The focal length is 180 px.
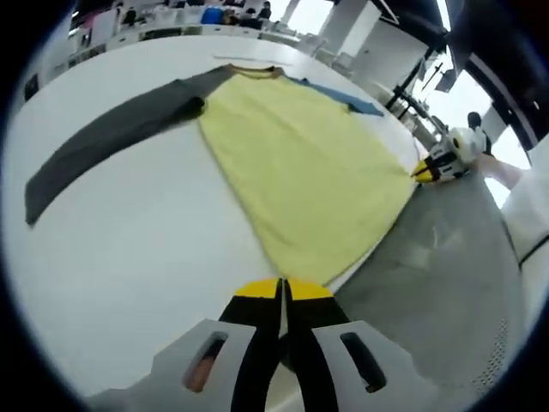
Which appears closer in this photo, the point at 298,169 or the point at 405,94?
the point at 298,169

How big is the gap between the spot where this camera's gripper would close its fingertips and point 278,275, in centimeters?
1.1

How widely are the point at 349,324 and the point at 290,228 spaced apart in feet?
0.34

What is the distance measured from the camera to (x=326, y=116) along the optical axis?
12.63 inches

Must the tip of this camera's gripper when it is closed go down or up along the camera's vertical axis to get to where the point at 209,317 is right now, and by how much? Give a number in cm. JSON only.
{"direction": "down", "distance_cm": 2.8}

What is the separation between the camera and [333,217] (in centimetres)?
18.5

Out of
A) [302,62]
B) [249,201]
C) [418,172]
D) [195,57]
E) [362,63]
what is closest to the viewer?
[249,201]

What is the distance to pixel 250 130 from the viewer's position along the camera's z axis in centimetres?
21.3

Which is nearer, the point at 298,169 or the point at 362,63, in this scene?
the point at 298,169

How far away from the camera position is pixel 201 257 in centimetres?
11.9

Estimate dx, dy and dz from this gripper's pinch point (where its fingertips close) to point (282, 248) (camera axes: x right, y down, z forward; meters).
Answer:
(0.003, -0.012, 0.023)

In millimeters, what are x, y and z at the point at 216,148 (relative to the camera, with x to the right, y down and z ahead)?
(-70, -58, 182)

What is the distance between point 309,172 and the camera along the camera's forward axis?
0.21 metres

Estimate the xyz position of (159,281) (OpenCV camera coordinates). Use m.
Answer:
(-0.086, 0.056, 0.097)

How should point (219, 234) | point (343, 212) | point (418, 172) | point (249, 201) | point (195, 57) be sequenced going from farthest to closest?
point (195, 57)
point (418, 172)
point (343, 212)
point (249, 201)
point (219, 234)

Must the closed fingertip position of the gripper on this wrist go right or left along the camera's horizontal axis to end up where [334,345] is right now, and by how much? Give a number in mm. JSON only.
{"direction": "right", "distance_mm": 22}

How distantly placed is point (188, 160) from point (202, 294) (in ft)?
0.41

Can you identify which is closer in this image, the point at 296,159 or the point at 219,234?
the point at 219,234

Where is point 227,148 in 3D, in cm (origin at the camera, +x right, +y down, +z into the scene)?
(-5.9, -5.8, 18.6)

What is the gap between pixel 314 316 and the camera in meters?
0.07

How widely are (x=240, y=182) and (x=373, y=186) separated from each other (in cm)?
19.3

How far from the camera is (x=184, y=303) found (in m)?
0.10

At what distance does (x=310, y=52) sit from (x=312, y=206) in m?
2.72

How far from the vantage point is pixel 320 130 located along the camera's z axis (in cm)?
27.7

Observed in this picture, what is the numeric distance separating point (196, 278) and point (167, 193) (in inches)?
3.01

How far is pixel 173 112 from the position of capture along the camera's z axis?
19.0 centimetres

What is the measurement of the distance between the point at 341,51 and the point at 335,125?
431.0cm
